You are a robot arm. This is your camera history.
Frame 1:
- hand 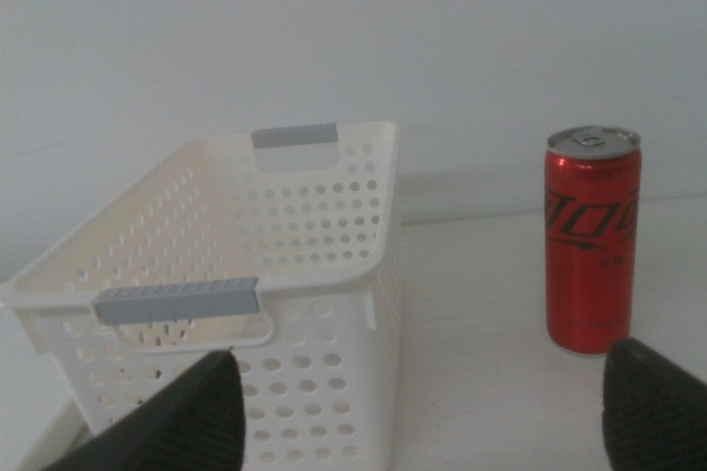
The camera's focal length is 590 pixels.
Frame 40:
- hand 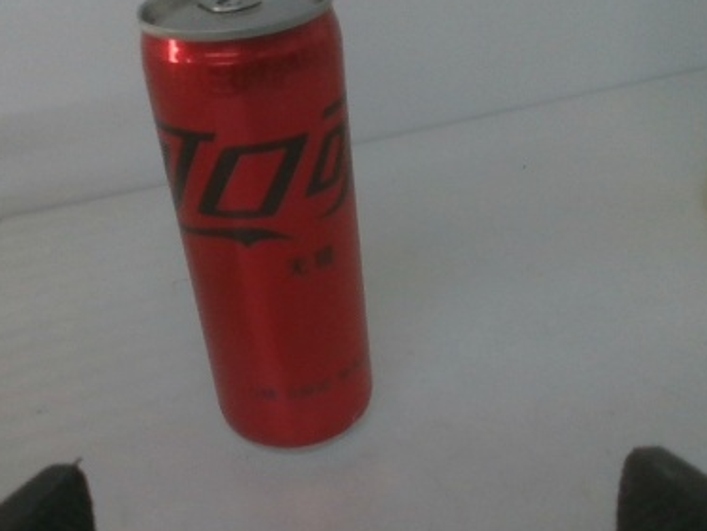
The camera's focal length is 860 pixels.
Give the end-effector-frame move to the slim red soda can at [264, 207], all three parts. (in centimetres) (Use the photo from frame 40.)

2.0 centimetres left / 0.9 centimetres up / 12.6 centimetres forward

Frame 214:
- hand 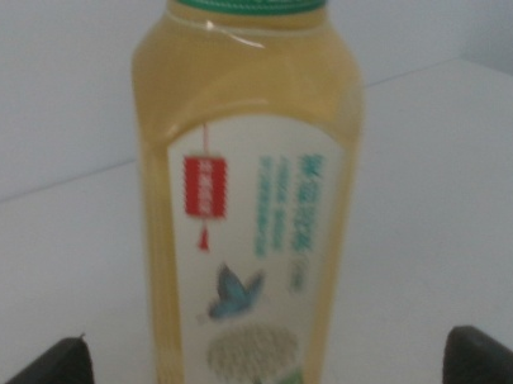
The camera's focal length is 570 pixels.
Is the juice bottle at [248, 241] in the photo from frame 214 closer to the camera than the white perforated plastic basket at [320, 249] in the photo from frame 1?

Yes

